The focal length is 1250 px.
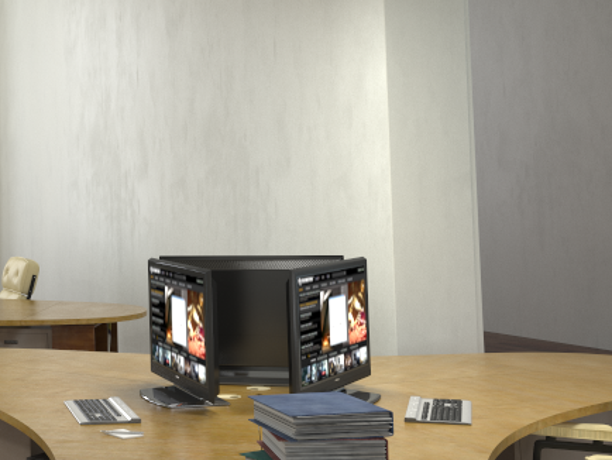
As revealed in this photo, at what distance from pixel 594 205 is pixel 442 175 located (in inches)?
216

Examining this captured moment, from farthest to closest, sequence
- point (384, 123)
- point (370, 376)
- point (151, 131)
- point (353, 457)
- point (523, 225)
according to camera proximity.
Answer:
point (523, 225) > point (151, 131) > point (384, 123) > point (370, 376) > point (353, 457)

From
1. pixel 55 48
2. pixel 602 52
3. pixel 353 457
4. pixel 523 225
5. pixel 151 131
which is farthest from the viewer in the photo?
pixel 523 225

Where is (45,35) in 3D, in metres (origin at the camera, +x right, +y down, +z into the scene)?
(-2.35, -1.79, 11.39)

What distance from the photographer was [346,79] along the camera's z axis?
7.51 m

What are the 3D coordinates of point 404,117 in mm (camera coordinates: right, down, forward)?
(523, -626, 7263)

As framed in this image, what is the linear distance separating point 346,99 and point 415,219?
2.63ft

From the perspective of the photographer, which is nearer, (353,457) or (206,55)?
(353,457)

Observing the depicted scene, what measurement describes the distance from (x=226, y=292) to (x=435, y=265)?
2001 millimetres

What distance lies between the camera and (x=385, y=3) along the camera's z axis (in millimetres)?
7187

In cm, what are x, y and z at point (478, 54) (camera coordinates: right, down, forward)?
(173, -183, 1370)

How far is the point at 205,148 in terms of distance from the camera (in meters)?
8.94

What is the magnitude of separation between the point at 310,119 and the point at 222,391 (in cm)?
276

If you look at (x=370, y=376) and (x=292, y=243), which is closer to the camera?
(x=370, y=376)

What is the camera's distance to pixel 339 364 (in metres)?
5.30

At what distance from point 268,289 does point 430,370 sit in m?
0.93

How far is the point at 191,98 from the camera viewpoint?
9080 mm

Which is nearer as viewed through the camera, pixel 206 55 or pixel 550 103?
pixel 206 55

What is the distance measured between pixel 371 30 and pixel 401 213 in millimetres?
1035

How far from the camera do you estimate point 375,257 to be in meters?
7.37

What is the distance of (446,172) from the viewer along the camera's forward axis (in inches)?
292

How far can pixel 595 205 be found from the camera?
12551 millimetres

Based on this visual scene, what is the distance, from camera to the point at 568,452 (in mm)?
5830
